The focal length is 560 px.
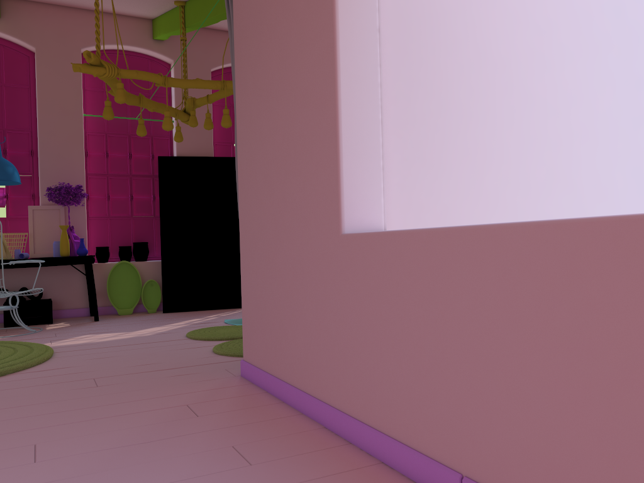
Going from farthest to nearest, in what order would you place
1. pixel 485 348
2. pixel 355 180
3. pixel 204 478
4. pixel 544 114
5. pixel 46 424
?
pixel 544 114 > pixel 46 424 > pixel 355 180 > pixel 204 478 > pixel 485 348

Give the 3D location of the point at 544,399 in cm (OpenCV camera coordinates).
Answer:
(61, 42, 153)

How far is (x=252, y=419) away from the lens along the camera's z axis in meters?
2.83

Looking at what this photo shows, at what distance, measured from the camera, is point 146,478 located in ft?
7.03

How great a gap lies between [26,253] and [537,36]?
6079 millimetres

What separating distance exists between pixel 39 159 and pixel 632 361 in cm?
753

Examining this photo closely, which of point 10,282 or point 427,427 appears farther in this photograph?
point 10,282

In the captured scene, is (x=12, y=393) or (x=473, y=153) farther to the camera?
(x=12, y=393)

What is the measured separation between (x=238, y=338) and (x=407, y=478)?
11.1 ft

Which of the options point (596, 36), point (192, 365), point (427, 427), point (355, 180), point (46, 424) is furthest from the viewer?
point (192, 365)

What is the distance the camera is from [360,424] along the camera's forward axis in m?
2.39

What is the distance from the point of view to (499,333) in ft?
5.48

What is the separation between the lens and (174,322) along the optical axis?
6580mm

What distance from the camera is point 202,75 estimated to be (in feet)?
27.0

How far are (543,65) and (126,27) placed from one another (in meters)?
6.36

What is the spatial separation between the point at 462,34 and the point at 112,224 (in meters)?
6.19

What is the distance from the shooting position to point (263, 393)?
3324mm

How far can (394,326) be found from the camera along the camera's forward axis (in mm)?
2160

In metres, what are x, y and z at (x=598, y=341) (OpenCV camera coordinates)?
(0.68, 0.23, 1.38)

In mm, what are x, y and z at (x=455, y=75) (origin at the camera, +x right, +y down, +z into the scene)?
(697, -902, 2923)

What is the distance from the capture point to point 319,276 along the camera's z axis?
107 inches

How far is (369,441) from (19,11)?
291 inches

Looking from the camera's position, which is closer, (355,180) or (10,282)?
(355,180)
